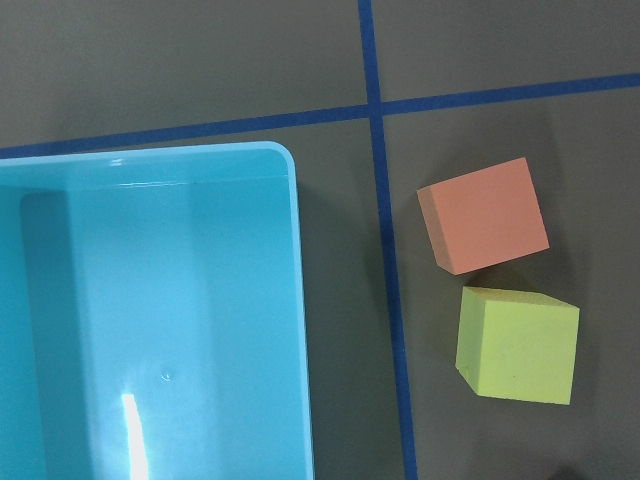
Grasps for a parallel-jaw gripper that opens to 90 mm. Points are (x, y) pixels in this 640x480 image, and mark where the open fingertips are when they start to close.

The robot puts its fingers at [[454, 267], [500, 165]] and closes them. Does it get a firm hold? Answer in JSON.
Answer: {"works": false, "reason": "too_narrow"}

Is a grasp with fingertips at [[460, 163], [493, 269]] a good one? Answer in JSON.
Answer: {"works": true}

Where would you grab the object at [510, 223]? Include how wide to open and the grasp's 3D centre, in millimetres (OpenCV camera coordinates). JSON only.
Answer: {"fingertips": [[465, 279], [485, 154]], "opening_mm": 89, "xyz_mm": [110, -18, 328]}

